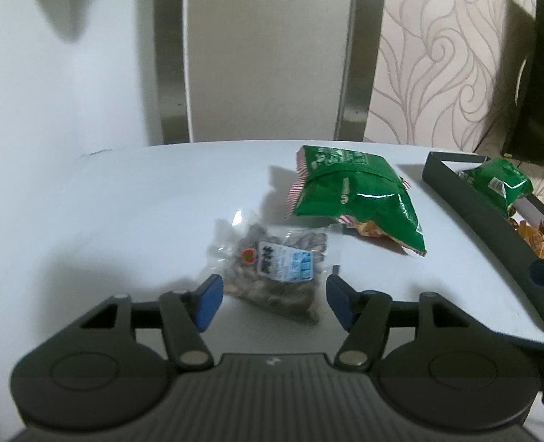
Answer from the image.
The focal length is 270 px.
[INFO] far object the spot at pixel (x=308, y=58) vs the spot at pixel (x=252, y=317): spot at pixel (x=308, y=58)
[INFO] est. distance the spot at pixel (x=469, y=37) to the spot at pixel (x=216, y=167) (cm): 63.1
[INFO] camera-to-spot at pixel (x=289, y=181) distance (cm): 31.1
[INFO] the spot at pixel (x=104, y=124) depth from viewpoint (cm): 45.5
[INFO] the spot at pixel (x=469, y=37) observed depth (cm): 38.3
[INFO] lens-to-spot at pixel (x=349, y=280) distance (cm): 20.4
